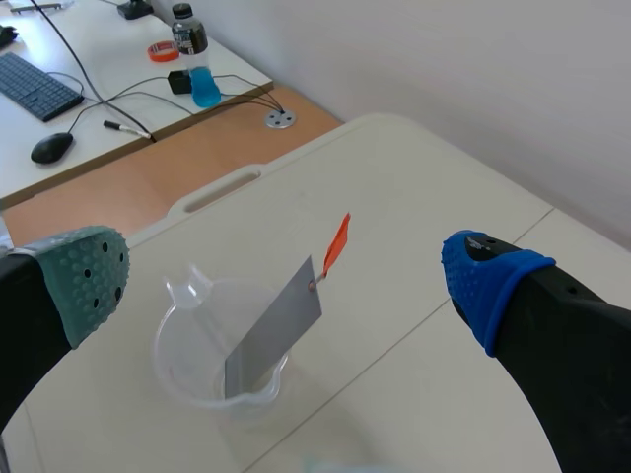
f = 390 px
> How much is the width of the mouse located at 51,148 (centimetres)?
~5.8 centimetres.
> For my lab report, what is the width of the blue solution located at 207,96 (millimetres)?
~62 millimetres.
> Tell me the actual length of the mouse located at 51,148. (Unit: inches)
~3.6 inches.
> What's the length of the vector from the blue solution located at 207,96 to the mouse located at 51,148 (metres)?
~0.361 metres.
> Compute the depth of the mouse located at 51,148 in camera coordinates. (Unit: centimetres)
~82.9 centimetres.
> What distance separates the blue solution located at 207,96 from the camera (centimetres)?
~94.1 centimetres.
